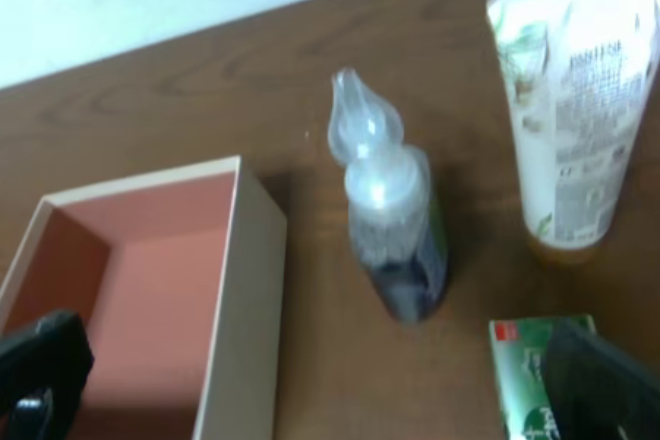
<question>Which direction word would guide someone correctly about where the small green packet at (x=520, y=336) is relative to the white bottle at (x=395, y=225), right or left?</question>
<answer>right</answer>
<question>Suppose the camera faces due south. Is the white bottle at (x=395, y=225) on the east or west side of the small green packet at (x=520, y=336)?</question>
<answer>east</answer>
